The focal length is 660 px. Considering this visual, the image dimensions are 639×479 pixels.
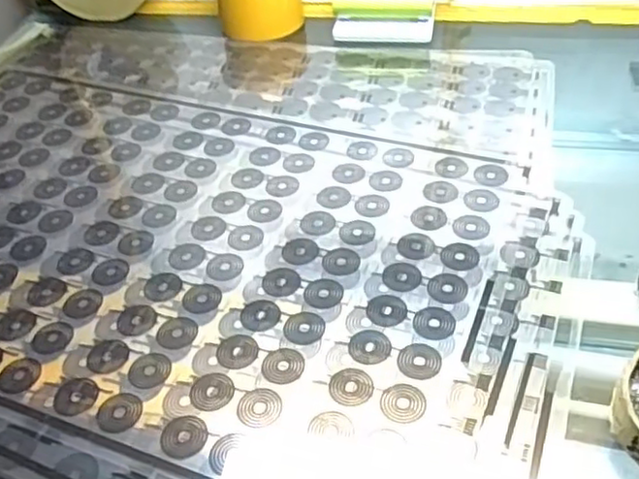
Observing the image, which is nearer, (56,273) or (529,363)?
(529,363)

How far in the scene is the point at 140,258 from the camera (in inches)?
17.84

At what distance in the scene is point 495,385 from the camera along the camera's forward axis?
0.357m

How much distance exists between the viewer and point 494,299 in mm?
403

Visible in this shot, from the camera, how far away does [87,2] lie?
0.733 m

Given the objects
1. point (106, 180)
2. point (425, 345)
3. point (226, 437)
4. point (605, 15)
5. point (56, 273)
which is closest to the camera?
point (226, 437)

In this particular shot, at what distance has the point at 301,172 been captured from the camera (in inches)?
20.11

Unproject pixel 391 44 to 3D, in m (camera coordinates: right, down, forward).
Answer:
(0.074, -0.200, 0.677)

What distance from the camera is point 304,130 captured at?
0.552m

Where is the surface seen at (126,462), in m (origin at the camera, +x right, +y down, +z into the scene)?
(-0.100, 0.116, 0.340)

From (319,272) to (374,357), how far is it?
0.077 meters

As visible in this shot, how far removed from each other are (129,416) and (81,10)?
541 mm

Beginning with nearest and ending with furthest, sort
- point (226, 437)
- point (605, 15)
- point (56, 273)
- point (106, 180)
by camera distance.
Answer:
point (226, 437) < point (56, 273) < point (106, 180) < point (605, 15)

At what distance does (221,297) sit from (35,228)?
0.167m

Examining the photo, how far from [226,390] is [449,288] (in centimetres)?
15.1

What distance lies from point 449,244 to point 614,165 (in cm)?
44.1

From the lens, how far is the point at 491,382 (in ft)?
1.177

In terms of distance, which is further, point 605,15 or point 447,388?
point 605,15

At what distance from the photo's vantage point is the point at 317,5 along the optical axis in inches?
26.49

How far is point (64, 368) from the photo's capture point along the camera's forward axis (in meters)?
0.388

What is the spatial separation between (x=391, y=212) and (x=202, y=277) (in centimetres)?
14.0

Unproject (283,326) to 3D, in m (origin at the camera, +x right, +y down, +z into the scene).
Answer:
(-0.022, 0.053, 0.398)

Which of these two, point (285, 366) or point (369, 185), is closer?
point (285, 366)
